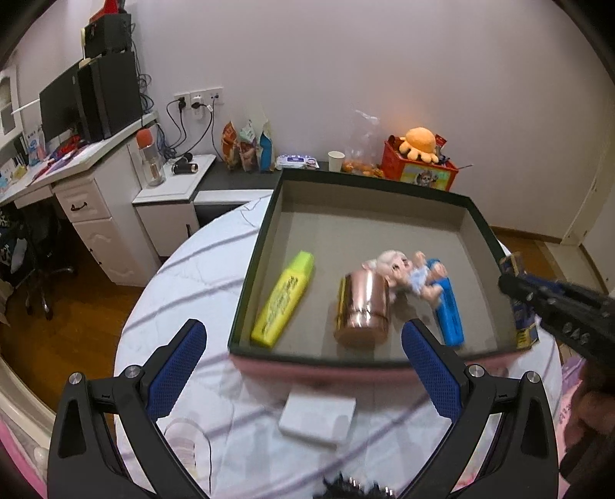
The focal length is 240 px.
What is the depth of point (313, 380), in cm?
16.8
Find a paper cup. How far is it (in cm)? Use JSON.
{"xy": [336, 158], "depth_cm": 99.1}
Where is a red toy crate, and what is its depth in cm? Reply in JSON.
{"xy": [396, 167], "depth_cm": 91.9}
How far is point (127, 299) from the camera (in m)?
0.981
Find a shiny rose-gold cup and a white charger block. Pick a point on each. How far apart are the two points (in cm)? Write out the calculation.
Shiny rose-gold cup: pixel (361, 323), depth: about 16.8 cm
White charger block: pixel (312, 415), depth: about 14.0 cm
Difference in the image plane: about 7.4 cm
Depth difference = 16.8 - 14.0 = 2.8 cm
Straight-line distance = sqrt(difference in the image plane^2 + depth difference^2) = sqrt(7.4^2 + 2.8^2) = 7.9 cm
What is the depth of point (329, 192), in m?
0.305
